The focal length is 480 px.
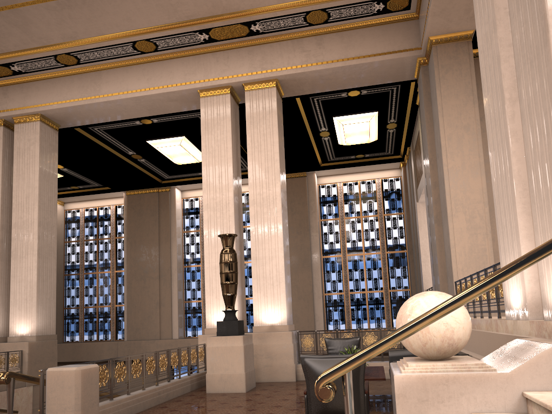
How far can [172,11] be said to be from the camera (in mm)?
9866

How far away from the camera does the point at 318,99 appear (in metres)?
12.0

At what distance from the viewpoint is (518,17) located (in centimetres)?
377

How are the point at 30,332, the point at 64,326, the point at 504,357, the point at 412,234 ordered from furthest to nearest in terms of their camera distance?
the point at 64,326 > the point at 412,234 > the point at 30,332 > the point at 504,357

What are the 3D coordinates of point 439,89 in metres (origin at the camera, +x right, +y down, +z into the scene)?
(3.04, -2.16, 9.17)

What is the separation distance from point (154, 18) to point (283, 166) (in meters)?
3.92

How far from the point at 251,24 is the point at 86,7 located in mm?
3205

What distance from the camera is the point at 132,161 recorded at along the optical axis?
15.7m

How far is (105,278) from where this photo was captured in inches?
730

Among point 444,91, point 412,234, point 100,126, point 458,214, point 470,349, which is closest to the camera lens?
point 470,349

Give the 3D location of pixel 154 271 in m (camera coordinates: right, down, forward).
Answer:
(-4.48, 2.39, 17.46)

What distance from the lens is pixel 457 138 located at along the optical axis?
29.1 ft

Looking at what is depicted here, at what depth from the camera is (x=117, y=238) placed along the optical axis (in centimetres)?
1880

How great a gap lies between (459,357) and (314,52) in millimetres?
8353

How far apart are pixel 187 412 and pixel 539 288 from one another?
4607 millimetres

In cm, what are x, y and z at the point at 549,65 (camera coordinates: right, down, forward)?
(176, -90, 319)

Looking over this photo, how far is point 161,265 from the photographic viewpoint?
17510 mm

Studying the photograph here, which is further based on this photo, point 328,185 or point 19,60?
point 328,185

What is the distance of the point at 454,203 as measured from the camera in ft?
28.3

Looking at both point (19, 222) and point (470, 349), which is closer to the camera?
point (470, 349)

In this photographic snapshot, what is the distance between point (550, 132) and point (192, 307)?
1575 centimetres

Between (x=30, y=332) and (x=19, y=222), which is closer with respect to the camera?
(x=30, y=332)

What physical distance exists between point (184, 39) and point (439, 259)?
7.03 meters
